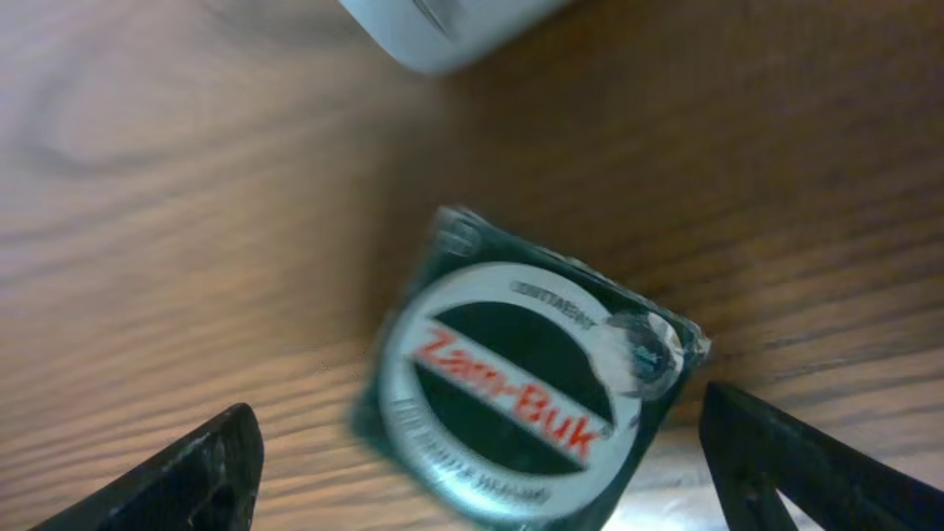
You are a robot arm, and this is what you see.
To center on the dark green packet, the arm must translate right.
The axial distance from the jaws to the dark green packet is 1.4 cm.
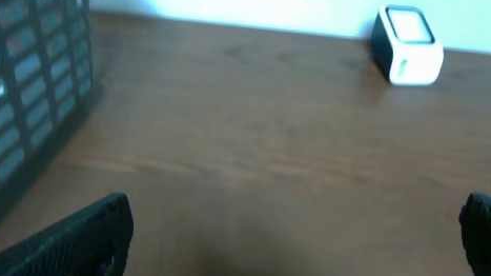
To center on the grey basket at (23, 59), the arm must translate left.
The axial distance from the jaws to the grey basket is 16.6 cm.
